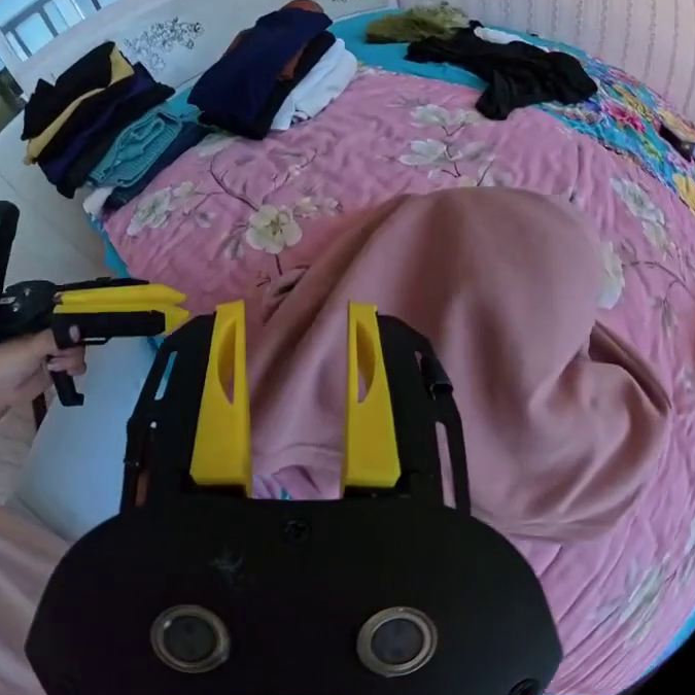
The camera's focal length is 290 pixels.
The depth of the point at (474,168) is 343 millimeters.
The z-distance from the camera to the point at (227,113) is 368 millimeters.
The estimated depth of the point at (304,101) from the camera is 394 millimeters.
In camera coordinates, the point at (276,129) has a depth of 410 millimeters.
